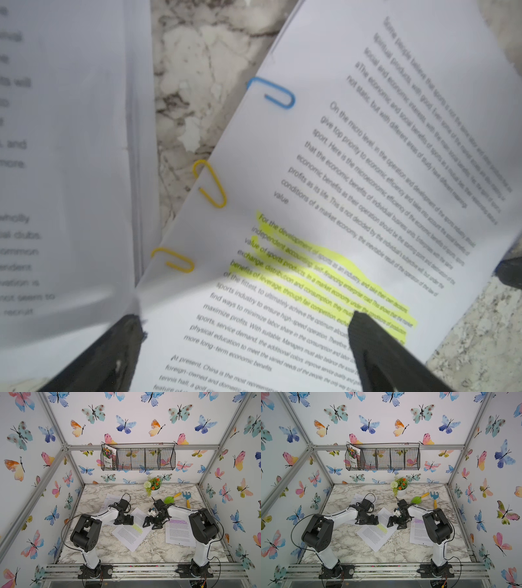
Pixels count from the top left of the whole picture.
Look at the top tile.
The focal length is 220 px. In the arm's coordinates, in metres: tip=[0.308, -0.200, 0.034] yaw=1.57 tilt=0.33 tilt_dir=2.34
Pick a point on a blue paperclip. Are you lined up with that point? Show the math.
Blue paperclip: at (293, 99)
Where the gripper would land: (230, 295)
Error right in the picture ≈ 0.027 m
Error up in the picture ≈ 0.088 m
Picture right, in the arm's axes = (cos(yaw), sin(yaw)) = (cos(1.57), sin(1.57)) = (0.001, 1.000)
Picture up, in the arm's axes = (-sin(yaw), cos(yaw)) = (-1.000, 0.001)
Move = error right × picture right + error up × picture up = 0.027 × (0.001, 1.000) + 0.088 × (-1.000, 0.001) = (-0.088, 0.027) m
New position = tip + move = (0.308, -0.200) + (-0.088, 0.027) = (0.220, -0.173) m
Length of the move = √((-0.088)² + 0.027²) = 0.092 m
Lined up (within 0.02 m)? 0.092 ≥ 0.02, so no
